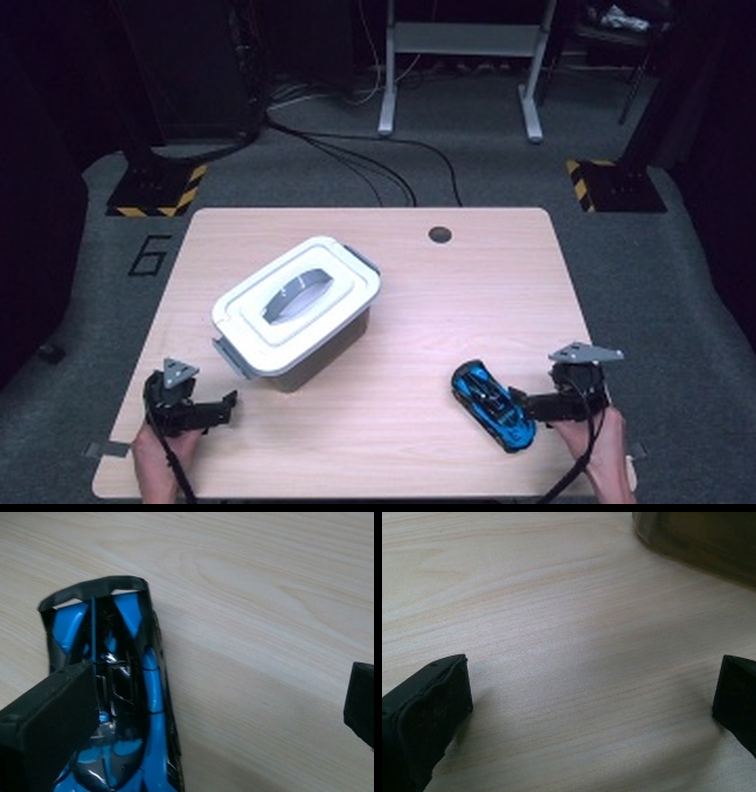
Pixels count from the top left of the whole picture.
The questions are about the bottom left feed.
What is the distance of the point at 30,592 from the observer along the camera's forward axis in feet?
0.681

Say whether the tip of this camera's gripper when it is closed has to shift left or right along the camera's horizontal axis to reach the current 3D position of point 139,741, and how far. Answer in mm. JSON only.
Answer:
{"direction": "left", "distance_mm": 36}

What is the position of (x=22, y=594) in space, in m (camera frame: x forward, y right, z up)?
(0.208, -0.132, 0.046)

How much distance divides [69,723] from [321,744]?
130 millimetres

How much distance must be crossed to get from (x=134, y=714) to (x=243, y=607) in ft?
0.351

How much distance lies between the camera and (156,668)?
0.138 meters

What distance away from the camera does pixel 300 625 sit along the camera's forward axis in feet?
0.559

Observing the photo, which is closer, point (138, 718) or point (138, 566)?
point (138, 718)

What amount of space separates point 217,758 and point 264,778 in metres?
0.027

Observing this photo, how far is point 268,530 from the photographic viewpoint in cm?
21.4

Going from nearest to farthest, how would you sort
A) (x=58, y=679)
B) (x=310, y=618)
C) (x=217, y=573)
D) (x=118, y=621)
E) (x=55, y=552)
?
(x=58, y=679) < (x=118, y=621) < (x=310, y=618) < (x=217, y=573) < (x=55, y=552)

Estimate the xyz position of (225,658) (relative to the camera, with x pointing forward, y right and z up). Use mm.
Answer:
(165, 26, -4)

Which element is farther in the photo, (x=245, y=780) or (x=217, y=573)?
(x=217, y=573)

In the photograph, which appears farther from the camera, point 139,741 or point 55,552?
point 55,552

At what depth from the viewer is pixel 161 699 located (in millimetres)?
132

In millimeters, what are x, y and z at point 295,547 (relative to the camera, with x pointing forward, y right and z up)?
(202, 88, 85)

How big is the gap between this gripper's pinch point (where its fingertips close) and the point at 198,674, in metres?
0.052

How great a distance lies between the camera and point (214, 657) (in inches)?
6.56

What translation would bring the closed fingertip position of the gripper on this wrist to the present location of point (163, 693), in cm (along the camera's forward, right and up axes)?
(2.2, -2.6, -1.5)

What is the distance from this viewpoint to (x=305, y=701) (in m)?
0.148

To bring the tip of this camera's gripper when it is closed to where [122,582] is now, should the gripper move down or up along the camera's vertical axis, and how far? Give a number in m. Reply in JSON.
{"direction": "up", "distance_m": 0.048}

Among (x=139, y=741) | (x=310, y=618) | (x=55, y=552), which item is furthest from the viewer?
(x=55, y=552)

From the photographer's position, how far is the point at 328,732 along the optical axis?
0.456ft

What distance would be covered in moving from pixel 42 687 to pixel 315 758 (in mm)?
135

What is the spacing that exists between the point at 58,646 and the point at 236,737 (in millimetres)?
112

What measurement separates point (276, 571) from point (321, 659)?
7.7 centimetres

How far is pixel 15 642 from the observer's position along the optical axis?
18.8 cm
